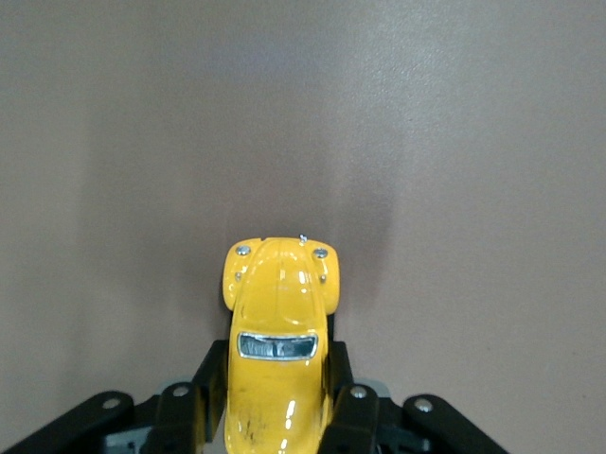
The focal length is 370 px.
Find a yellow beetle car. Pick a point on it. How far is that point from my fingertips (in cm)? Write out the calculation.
Where the fingertips would meet: at (281, 361), depth ≈ 16.4 cm
Yellow beetle car: at (280, 340), depth ≈ 13.2 cm
Ahead = object depth − fingertip depth = 13.2 − 16.4 = -3.2 cm
Right of the fingertips ≈ 0.2 cm
Down from the fingertips ≈ -1.9 cm
Straight-line distance = √(ahead² + right² + down²) = √((-3.2)² + 0.2² + (-1.9)²) = 3.7 cm
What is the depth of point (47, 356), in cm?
16.5
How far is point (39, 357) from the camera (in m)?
0.17
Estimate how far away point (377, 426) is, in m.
0.10
